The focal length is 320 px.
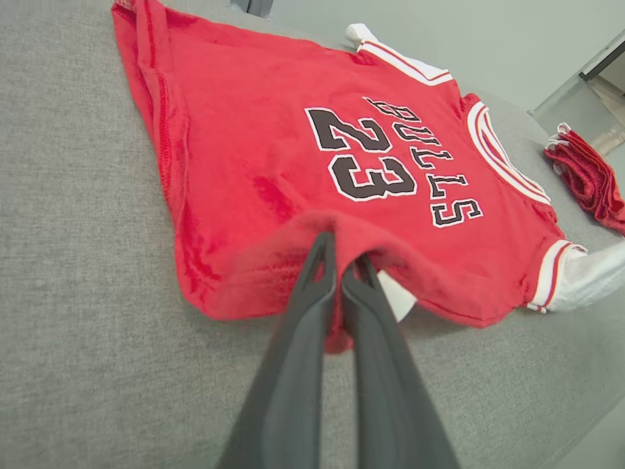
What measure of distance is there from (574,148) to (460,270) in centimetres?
34.9

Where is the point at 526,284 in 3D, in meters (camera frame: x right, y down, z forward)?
(0.189, 0.044, 0.268)

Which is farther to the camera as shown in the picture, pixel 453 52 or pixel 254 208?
pixel 453 52

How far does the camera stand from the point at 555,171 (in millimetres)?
456

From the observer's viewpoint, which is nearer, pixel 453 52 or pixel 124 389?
pixel 124 389

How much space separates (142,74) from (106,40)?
4.8cm

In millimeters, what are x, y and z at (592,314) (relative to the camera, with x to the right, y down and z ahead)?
(303, 87, 320)

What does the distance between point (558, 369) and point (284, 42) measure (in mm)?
395

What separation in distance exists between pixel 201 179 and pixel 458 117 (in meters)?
0.333

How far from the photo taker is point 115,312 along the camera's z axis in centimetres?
14.7

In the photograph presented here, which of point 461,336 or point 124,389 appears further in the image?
point 461,336

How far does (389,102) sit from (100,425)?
34.0 cm

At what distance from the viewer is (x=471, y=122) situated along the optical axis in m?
0.377

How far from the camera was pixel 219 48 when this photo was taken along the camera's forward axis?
10.50 inches

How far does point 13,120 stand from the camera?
0.548 ft

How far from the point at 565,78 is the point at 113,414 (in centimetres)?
133.6

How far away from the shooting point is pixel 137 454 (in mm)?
131

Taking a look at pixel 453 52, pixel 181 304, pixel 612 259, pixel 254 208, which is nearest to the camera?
pixel 181 304

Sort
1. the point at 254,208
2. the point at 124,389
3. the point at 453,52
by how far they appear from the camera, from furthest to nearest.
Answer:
the point at 453,52 > the point at 254,208 > the point at 124,389

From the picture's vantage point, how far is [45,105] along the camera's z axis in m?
0.179

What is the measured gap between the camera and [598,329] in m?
0.315

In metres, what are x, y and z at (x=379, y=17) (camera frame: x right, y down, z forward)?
(0.146, -0.469, 0.651)

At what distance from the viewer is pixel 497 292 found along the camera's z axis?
0.815 feet
